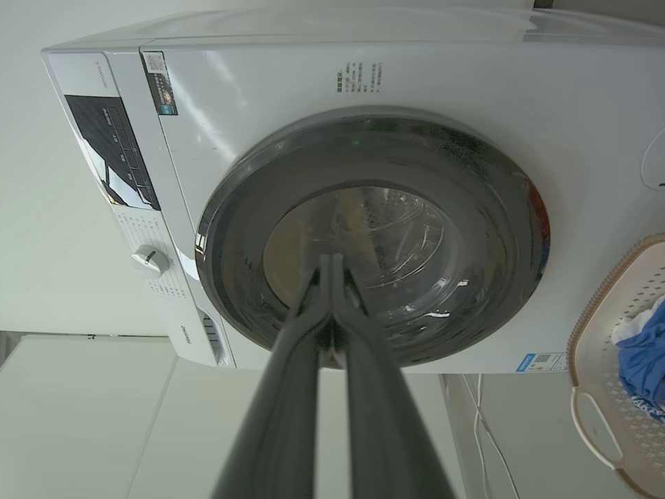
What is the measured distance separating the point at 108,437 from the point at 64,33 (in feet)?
3.970

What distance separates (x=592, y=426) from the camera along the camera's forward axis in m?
0.486

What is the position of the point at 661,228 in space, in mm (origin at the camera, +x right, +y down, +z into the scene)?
(468, -30, 480)

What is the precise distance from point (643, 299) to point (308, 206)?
0.486 m

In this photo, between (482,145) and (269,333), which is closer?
(482,145)

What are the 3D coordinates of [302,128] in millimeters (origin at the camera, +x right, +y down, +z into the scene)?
(-32, -126, 356)

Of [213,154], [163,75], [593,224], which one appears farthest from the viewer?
[593,224]

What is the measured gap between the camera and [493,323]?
1.841 feet

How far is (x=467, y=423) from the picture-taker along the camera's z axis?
4.357 feet

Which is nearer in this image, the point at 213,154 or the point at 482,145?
the point at 482,145

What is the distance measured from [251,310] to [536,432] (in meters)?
0.841

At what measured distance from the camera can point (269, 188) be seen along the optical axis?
15.54 inches

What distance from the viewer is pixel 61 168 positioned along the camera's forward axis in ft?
3.152

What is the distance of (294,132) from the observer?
0.354 m

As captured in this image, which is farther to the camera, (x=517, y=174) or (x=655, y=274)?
(x=655, y=274)

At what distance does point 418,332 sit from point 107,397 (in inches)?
48.90

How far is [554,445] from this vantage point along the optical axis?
0.821 m

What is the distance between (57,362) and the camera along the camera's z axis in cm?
137.0

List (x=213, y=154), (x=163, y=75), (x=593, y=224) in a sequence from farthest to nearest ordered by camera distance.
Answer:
(x=593, y=224) > (x=213, y=154) > (x=163, y=75)

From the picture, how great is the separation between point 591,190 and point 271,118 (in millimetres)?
415

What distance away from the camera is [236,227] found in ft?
1.424

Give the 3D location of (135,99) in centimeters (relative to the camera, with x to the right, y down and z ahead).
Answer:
(-22.0, -16.7, 37.2)

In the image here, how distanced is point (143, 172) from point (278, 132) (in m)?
0.191
